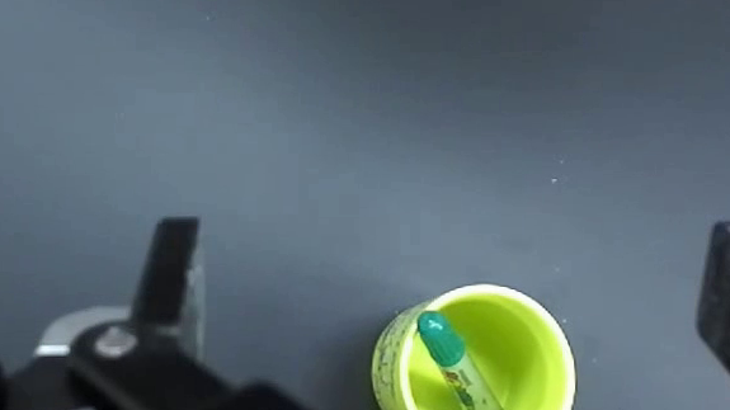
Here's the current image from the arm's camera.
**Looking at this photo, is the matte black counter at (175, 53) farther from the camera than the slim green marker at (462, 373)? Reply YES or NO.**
YES.

